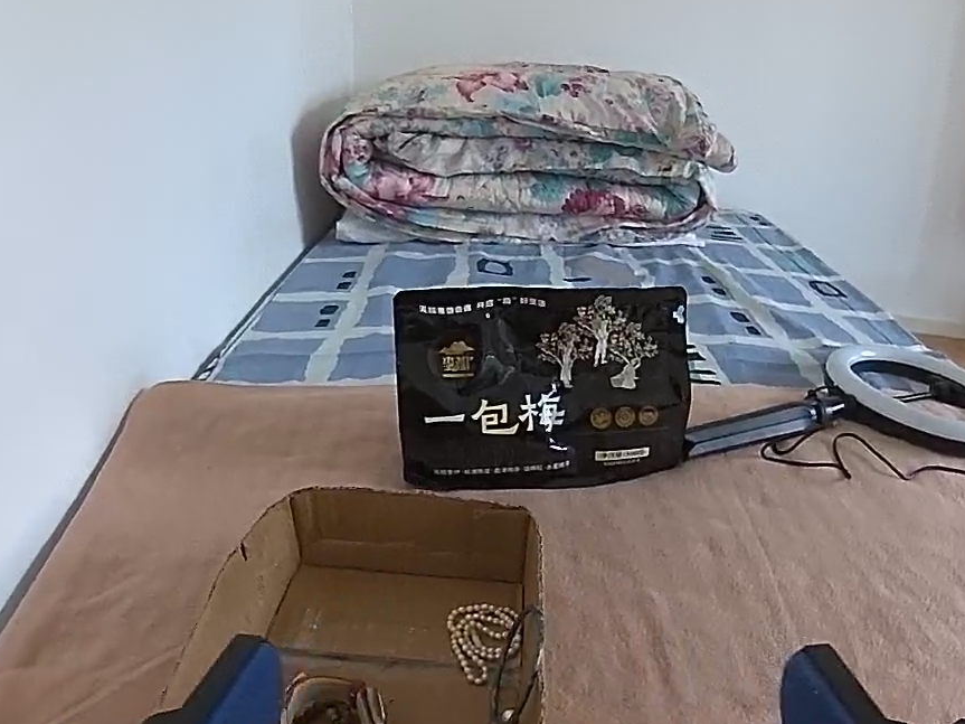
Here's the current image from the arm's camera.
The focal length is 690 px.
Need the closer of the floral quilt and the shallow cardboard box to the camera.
the shallow cardboard box
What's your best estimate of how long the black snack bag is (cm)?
approx. 23.3 cm
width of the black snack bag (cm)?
approx. 15.5 cm
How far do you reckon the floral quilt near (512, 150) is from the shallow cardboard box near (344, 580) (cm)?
approx. 93.6 cm
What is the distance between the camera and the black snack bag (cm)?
approx. 53.1 cm
